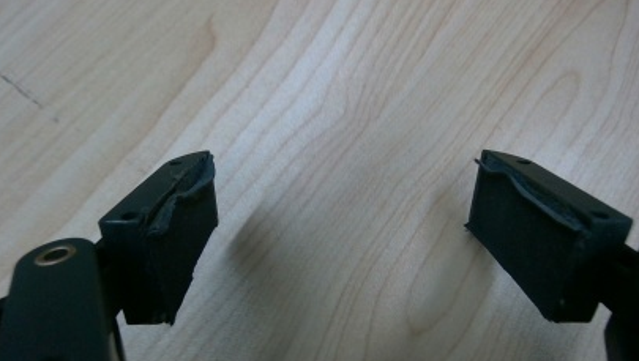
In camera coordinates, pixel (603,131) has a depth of 4 in.
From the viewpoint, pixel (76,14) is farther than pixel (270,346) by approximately 2 in.
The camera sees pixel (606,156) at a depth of 4 in.
